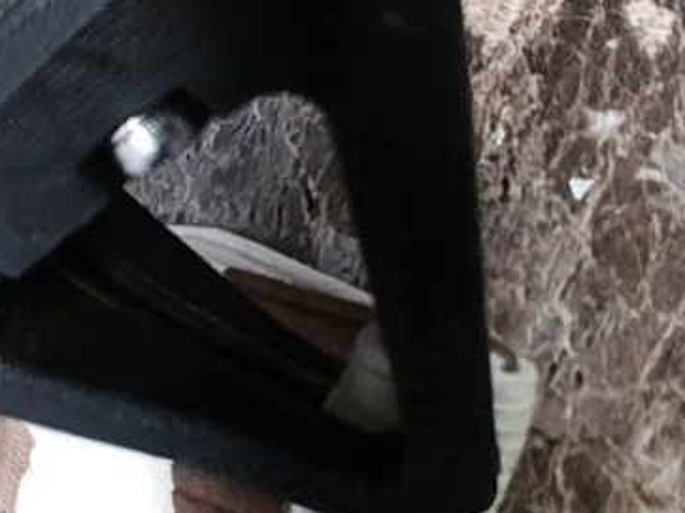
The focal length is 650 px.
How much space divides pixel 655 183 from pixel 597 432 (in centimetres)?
4.0

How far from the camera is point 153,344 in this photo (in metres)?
0.071

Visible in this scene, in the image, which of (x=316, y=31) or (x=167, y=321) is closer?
(x=316, y=31)

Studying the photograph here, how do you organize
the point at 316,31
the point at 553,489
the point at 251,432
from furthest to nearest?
the point at 553,489 > the point at 251,432 > the point at 316,31

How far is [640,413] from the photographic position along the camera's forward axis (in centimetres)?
8.9

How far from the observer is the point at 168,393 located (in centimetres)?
6.6

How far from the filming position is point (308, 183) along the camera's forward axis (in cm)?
12.0

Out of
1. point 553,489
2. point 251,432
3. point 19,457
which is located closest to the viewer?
point 251,432

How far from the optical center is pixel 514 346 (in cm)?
9.9

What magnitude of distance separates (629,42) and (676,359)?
0.052 metres

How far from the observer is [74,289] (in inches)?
2.70

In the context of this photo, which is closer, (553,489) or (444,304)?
(444,304)

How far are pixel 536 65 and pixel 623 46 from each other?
0.015m

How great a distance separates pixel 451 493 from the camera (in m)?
0.075

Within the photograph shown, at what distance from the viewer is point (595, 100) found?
98 millimetres

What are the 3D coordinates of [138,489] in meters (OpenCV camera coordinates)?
(-0.043, 0.048, 0.126)

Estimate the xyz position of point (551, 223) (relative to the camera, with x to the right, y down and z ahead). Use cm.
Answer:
(3.3, -0.5, 9.9)

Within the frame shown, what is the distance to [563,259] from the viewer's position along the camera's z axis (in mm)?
97

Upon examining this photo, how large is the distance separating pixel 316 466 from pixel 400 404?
14 millimetres

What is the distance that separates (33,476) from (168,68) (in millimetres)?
136

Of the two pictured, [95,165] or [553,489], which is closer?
[95,165]

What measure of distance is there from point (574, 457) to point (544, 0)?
0.253 feet

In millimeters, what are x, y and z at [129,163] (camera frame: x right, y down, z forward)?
(-14, -6, 40)
